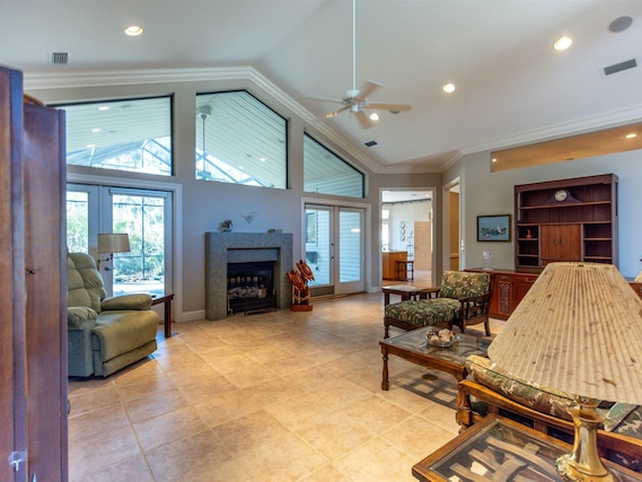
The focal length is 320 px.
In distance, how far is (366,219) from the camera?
7762 mm

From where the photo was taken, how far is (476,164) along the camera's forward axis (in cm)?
601

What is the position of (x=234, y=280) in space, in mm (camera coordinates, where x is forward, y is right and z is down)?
(5834, -1544, 705)

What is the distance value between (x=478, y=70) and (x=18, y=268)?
207 inches

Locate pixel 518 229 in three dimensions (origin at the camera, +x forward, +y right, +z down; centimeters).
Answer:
(529, 329, -19)

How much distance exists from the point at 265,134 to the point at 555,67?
4.73 meters

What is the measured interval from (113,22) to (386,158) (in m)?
5.40

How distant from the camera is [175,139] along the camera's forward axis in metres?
5.18

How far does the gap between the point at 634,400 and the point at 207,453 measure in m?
2.17

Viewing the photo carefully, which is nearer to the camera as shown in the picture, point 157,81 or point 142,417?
point 142,417

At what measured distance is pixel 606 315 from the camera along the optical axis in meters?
0.69

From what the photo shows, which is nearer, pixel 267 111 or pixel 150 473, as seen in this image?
pixel 150 473

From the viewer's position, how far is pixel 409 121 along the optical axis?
590cm

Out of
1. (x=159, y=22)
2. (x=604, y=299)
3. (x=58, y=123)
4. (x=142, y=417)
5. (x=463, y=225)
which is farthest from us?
(x=463, y=225)

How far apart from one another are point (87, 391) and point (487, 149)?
6572 mm

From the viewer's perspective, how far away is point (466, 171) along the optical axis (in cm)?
619

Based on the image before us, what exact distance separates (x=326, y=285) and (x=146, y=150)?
429cm

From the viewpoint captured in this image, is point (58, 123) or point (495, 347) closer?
point (495, 347)

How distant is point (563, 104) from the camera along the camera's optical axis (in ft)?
14.9

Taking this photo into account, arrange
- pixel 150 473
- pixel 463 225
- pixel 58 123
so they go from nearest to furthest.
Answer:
pixel 58 123 < pixel 150 473 < pixel 463 225

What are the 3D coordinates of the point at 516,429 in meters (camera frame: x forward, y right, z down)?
(1.33, 0.82, 0.79)

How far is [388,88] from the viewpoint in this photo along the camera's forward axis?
5159 millimetres

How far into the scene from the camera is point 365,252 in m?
7.75
